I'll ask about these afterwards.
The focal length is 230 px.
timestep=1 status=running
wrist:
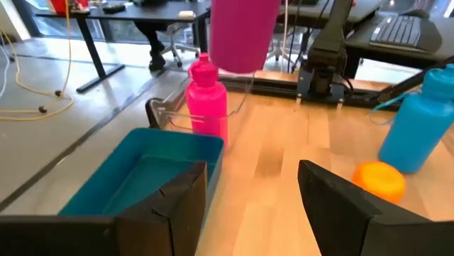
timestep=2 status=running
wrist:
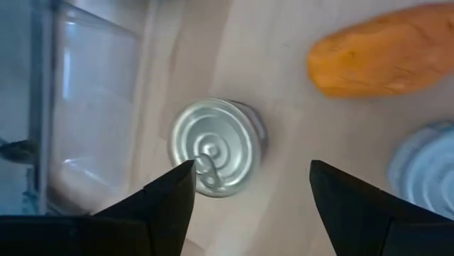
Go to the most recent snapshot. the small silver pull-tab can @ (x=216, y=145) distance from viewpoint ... 18.9 cm
